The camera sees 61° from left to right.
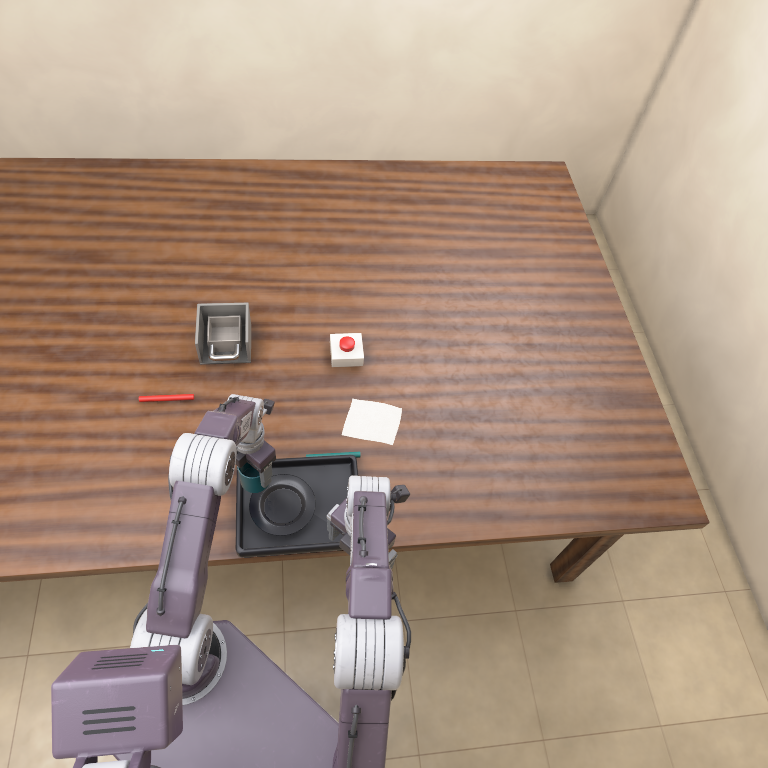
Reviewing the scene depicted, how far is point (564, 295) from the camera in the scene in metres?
2.089

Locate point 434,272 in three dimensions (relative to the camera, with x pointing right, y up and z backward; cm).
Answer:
(16.2, 35.8, -209.2)

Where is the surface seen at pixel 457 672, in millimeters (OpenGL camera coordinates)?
(242, -950, -2146)

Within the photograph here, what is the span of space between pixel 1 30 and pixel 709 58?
2655 mm

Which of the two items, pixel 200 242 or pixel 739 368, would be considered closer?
pixel 200 242

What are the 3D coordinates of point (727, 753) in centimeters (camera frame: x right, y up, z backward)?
(110.0, -118.3, -208.6)

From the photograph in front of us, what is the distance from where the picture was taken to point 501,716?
208.5cm

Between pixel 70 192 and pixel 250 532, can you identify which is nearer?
pixel 250 532

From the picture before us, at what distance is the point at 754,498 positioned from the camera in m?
2.358

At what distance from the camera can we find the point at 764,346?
227.8cm

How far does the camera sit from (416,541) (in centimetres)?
158.8

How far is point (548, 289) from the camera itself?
209.7 centimetres

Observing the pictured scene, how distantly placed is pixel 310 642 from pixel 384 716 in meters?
1.425

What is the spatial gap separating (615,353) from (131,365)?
140.8 cm

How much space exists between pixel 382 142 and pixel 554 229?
1.083 meters

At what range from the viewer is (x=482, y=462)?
1725mm

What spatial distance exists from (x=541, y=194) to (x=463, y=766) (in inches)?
75.57

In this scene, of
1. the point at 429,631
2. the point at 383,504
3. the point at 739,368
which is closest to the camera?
the point at 383,504

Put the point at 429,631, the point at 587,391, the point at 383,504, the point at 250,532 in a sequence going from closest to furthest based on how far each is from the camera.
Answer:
the point at 383,504 < the point at 250,532 < the point at 587,391 < the point at 429,631

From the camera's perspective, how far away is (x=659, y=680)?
2.191 m

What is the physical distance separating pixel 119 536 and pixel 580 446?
3.934ft

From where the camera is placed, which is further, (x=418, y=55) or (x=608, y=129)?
(x=608, y=129)

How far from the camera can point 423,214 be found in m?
2.239
